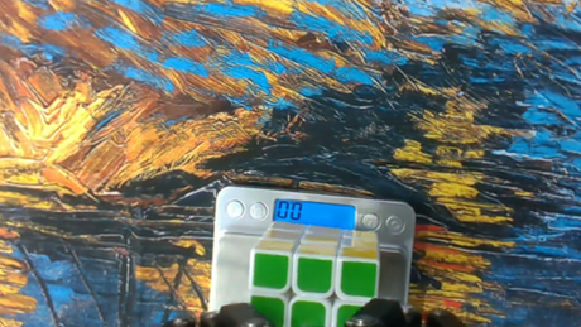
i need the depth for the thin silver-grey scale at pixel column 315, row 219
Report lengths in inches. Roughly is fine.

About 12 in.

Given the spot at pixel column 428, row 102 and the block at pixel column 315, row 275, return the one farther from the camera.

I think the spot at pixel column 428, row 102.

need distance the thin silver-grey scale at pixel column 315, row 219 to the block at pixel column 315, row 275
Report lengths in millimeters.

It's about 100 mm.

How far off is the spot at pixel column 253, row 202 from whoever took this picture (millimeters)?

About 303 mm from the camera.

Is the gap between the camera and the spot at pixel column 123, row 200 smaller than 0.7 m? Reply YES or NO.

YES

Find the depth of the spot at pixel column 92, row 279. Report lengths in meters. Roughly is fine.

The depth is 0.33 m.

